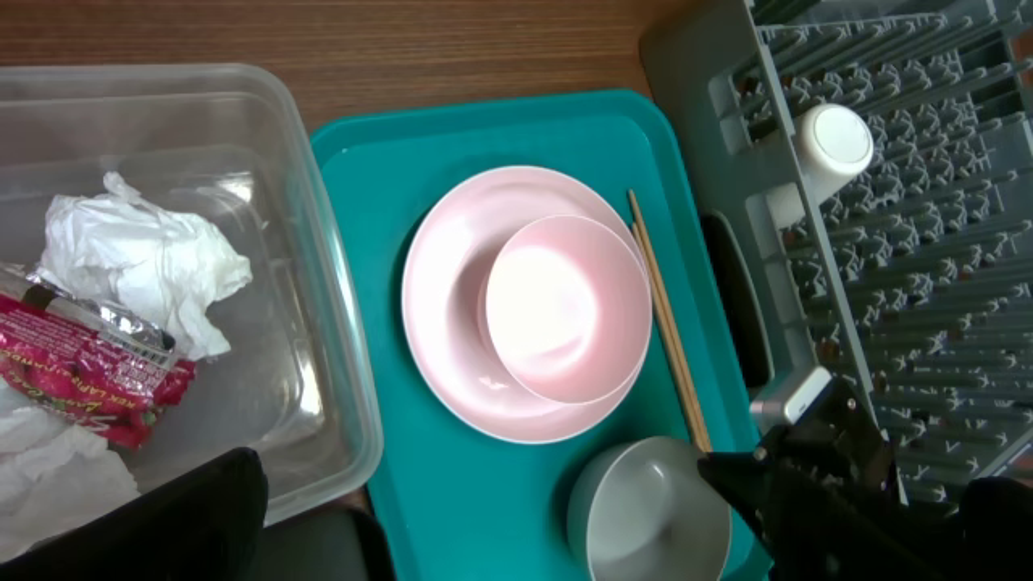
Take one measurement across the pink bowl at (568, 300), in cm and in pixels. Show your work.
True size ≈ 12.2 cm
Opposite edges: (568, 217), (568, 402)
Apparent size = 402 - 217 = 185 px
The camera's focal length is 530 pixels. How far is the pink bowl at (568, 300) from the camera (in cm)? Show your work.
Depth = focal length · true size / apparent size = 530 · 12.2 / 185 = 35.0 cm
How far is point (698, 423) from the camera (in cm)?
41.4
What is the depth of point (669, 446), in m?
0.380
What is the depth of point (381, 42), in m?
0.358
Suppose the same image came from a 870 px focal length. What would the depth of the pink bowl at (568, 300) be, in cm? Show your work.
Depth = focal length · true size / apparent size = 870 · 12.2 / 185 = 57.4 cm
